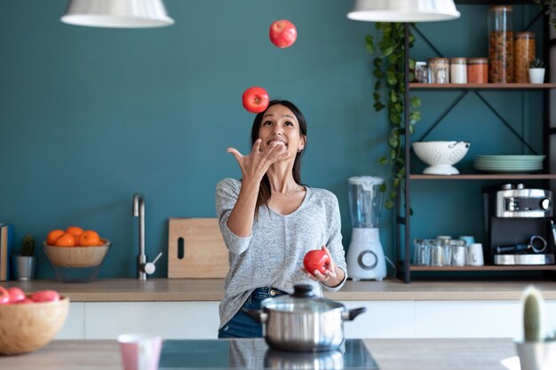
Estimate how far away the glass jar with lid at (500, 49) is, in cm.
419.9
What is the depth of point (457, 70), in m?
4.145
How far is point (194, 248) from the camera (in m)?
4.266
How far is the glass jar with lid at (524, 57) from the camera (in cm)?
419.5
